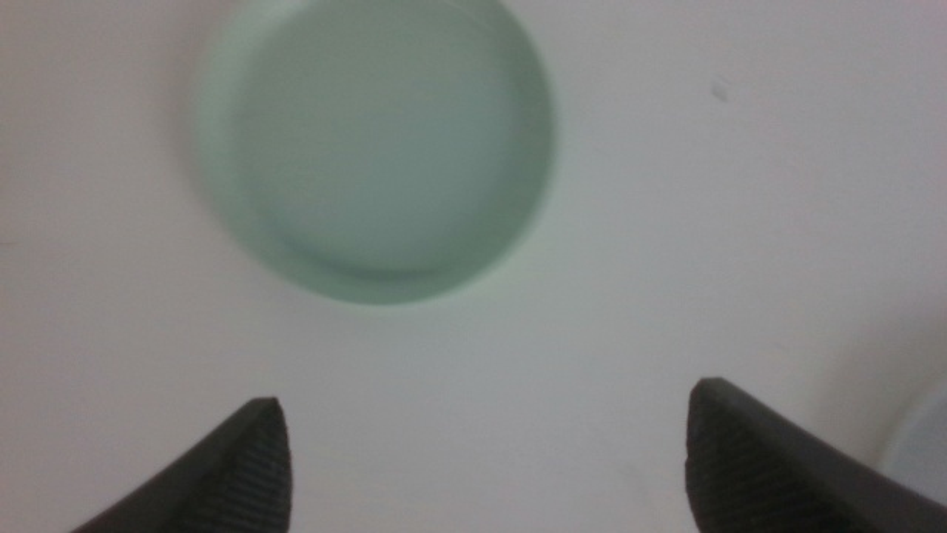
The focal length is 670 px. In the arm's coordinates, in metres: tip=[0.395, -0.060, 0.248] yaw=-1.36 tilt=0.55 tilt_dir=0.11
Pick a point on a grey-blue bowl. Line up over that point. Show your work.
Grey-blue bowl: at (924, 436)
Spot straight below the gripper: (460, 411)
Gap right in the picture ~ 0.229 m
Gap up in the picture ~ -0.019 m
Picture right, in the arm's axes = (cos(yaw), sin(yaw)) = (cos(-1.36), sin(-1.36)) = (0.209, -0.978)
Picture up, in the arm's axes = (-sin(yaw), cos(yaw)) = (0.978, 0.209)
Move = gap right * picture right + gap up * picture up = 0.229 * (0.209, -0.978) + (-0.019) * (0.978, 0.209) = (0.029, -0.228) m
Target = tip + move = (0.395, -0.060) + (0.029, -0.228) = (0.424, -0.288) m
Length of the move = sqrt(0.029**2 + (-0.228)**2) = 0.230 m
Lined up already (within 0.02 m)? 0.230 >= 0.02, so no
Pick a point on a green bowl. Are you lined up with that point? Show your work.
Green bowl: at (376, 148)
Spot straight below the gripper: (460, 411)
Gap right in the picture ~ -0.042 m
Gap up in the picture ~ 0.140 m
Picture right, in the arm's axes = (cos(yaw), sin(yaw)) = (cos(-1.36), sin(-1.36)) = (0.209, -0.978)
Picture up, in the arm's axes = (-sin(yaw), cos(yaw)) = (0.978, 0.209)
Move = gap right * picture right + gap up * picture up = -0.042 * (0.209, -0.978) + 0.140 * (0.978, 0.209) = (0.128, 0.070) m
Target = tip + move = (0.395, -0.060) + (0.128, 0.070) = (0.523, 0.010) m
Length of the move = sqrt(0.128**2 + 0.070**2) = 0.146 m
Lined up (within 0.02 m)? 0.146 >= 0.02, so no
